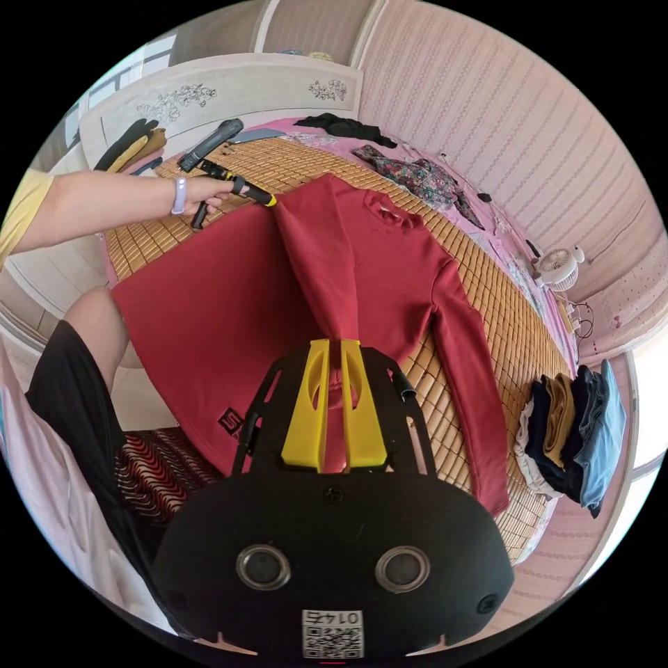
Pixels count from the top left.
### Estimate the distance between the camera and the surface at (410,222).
approximately 42.9 cm

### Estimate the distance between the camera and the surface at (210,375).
approximately 23.0 cm

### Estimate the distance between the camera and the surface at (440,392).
approximately 29.2 cm

